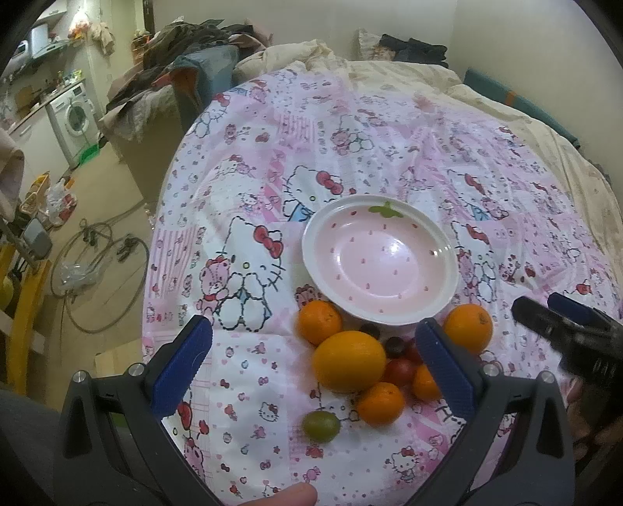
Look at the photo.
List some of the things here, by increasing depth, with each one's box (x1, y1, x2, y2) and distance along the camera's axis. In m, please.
- green lime: [302, 411, 340, 443]; 0.155 m
- yellow orange fruit: [356, 382, 406, 427]; 0.163 m
- yellow orange fruit: [312, 331, 386, 393]; 0.174 m
- yellow orange fruit: [412, 364, 442, 402]; 0.178 m
- red tomato: [381, 358, 416, 387]; 0.198 m
- yellow orange fruit: [443, 304, 493, 355]; 0.198 m
- red tomato: [403, 339, 423, 365]; 0.212 m
- yellow orange fruit: [297, 300, 342, 346]; 0.215 m
- pink plate: [302, 195, 459, 325]; 0.300 m

